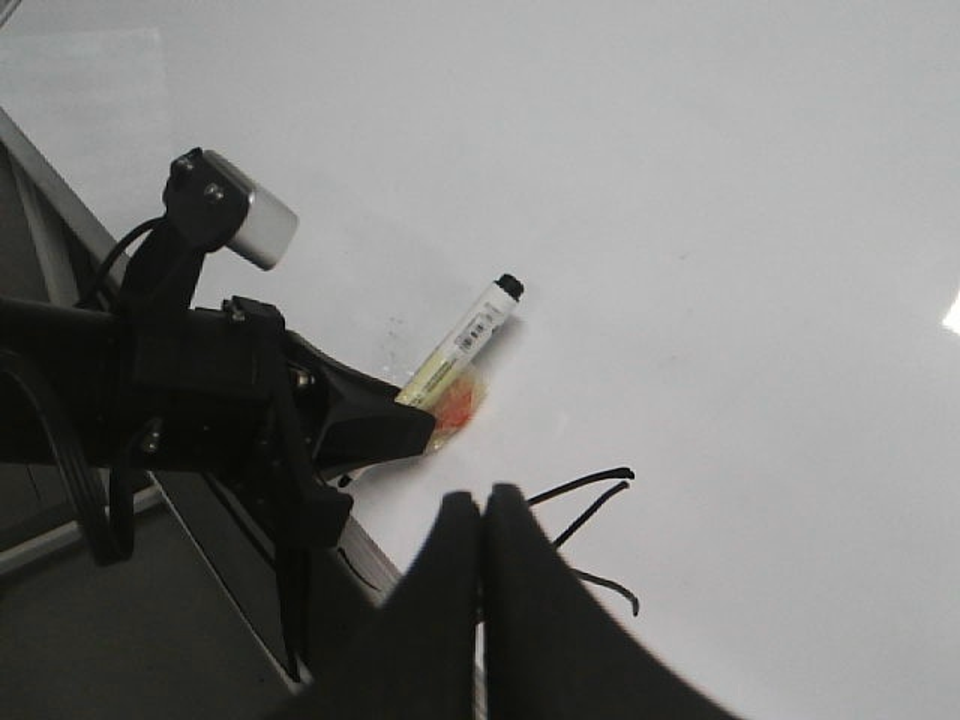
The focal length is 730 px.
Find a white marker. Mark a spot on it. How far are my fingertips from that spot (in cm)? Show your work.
Where the fingertips would meet: at (490, 543), depth ≈ 11.7 cm
White marker: at (495, 306), depth ≈ 35.2 cm
Ahead = object depth - fingertip depth = 35.2 - 11.7 = 23.5 cm
Right of the fingertips ≈ 0.4 cm
Down from the fingertips ≈ -5.0 cm
Distance = sqrt(ahead^2 + right^2 + down^2) = sqrt(23.5^2 + 0.4^2 + (-5.0)^2) = 24.0 cm
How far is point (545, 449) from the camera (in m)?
0.338
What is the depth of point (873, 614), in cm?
26.4
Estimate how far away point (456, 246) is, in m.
0.399
